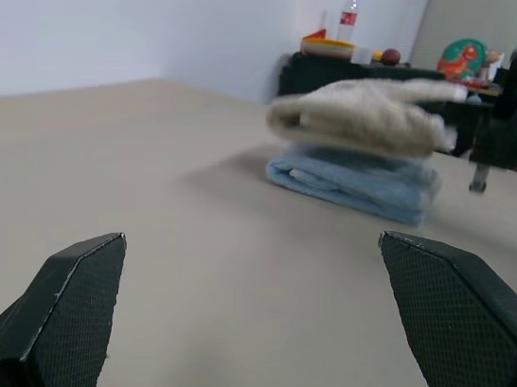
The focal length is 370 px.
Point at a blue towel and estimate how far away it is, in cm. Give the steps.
Location: (391, 187)
Endpoints: (283, 155), (432, 197)
Apparent span = sqrt((432 - 283)^2 + (197 - 155)^2) = 155 px
True span ≈ 14.5 cm
Distance from the camera = focal length * true span / apparent span = 370 * 14.5 / 155 = 34.6 cm
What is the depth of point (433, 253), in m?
0.079
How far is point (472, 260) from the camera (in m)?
0.074
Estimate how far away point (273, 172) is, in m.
0.392
